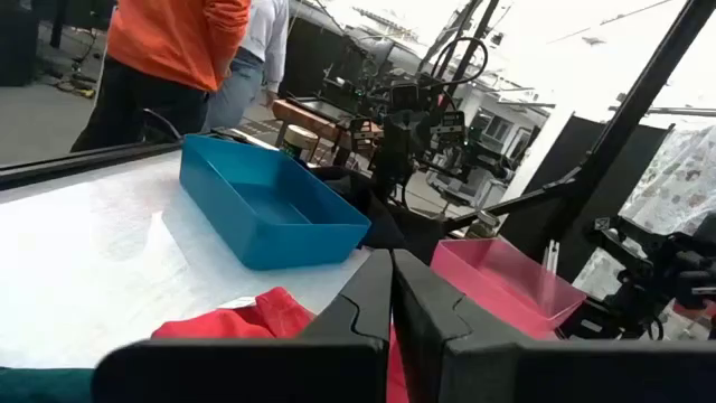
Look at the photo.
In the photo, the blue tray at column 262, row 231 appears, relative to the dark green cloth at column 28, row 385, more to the right.
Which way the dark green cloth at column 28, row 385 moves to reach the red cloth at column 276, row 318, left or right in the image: right.
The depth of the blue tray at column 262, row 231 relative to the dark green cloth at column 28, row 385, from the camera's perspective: farther.
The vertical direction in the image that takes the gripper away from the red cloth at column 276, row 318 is up.
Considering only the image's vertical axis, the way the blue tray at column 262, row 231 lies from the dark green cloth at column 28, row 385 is up.
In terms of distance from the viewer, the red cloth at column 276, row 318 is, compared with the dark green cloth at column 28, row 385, farther.
